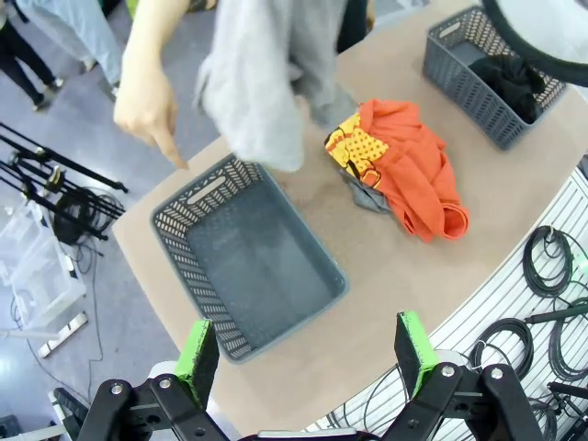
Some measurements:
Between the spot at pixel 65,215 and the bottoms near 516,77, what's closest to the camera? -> Going with the bottoms near 516,77.
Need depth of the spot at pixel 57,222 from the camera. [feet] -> Looks like 5.6 feet.
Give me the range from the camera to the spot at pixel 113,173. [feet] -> Estimated at 5.9 feet.
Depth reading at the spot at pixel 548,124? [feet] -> 2.0 feet.
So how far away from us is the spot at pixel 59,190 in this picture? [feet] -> 3.5 feet from the camera.
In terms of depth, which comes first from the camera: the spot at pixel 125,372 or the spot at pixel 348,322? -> The spot at pixel 348,322 is nearer.
